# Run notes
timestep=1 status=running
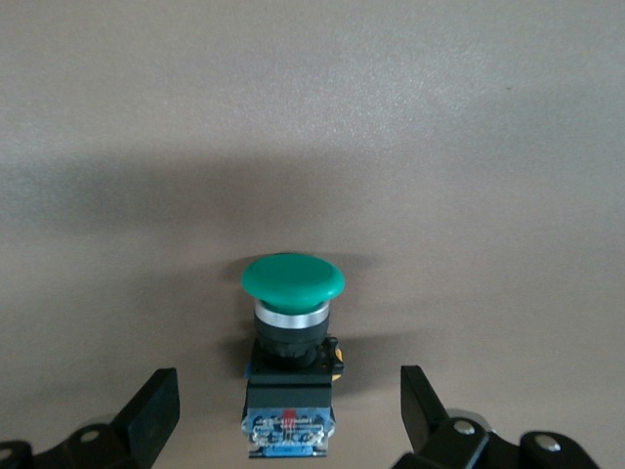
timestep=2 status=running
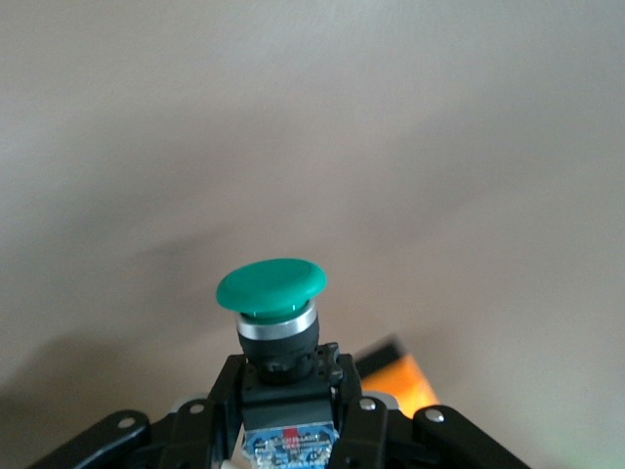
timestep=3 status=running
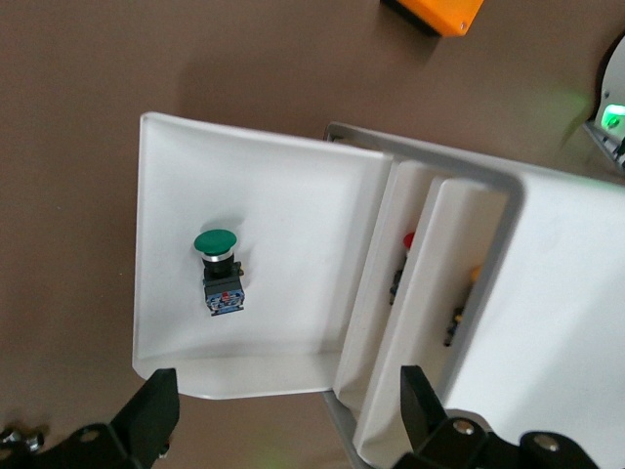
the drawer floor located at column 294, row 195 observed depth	356 millimeters.
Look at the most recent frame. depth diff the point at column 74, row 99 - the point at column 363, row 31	-57 millimeters.
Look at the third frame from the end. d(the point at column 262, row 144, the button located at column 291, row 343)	77 millimeters.
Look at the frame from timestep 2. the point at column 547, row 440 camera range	427 millimeters.
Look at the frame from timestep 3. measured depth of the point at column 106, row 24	336 millimeters.
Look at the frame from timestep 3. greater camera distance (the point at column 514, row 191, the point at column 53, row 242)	The point at column 53, row 242.
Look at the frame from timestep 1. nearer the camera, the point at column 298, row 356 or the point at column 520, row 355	The point at column 298, row 356.
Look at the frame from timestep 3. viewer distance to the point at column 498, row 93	497 millimeters.
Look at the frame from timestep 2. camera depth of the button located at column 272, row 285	125 millimeters.
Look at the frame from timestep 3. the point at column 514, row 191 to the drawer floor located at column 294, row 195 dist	201 millimeters.
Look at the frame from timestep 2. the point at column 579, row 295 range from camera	350 millimeters.
